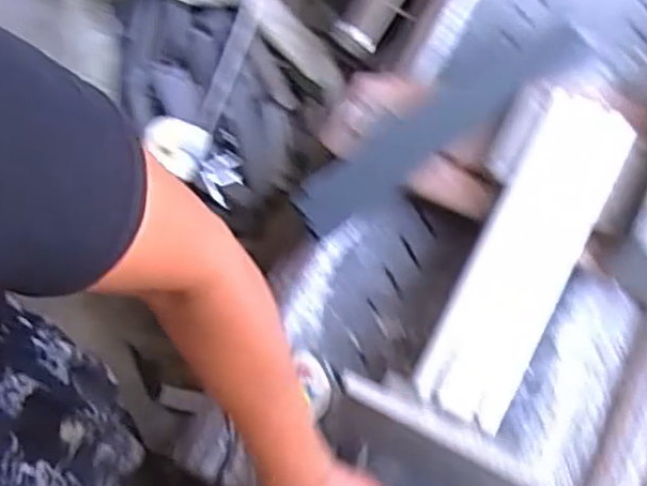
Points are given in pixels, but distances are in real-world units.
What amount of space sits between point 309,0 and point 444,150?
1188mm

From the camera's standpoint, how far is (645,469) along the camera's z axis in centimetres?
75.9

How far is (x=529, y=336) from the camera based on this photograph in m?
0.702

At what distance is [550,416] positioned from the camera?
2.490 feet

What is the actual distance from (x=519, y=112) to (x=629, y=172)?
0.427 ft

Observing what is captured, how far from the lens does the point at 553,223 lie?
76.4cm

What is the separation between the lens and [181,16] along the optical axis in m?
1.052

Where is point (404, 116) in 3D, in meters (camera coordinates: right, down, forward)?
(0.091, -0.142, 0.842)

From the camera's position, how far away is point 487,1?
984 millimetres

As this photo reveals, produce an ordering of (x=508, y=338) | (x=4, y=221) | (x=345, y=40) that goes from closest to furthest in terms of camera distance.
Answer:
(x=4, y=221) → (x=508, y=338) → (x=345, y=40)

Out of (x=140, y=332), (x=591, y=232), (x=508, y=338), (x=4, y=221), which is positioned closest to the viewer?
(x=4, y=221)

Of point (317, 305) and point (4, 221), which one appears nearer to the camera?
point (4, 221)

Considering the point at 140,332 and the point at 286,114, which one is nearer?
the point at 286,114

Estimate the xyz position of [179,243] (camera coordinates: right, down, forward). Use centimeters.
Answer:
(-7.8, 0.0, 39.9)

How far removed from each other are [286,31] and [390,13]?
145 millimetres

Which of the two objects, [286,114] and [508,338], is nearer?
[508,338]

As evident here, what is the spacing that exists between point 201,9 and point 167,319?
0.689 m

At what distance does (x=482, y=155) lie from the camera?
0.797m

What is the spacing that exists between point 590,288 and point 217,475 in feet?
1.440

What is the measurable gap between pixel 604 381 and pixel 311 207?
0.353m

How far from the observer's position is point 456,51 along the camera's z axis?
93.3 cm

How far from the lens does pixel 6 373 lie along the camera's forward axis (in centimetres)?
49.9

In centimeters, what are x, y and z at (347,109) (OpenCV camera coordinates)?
(2.6, -14.9, 83.9)
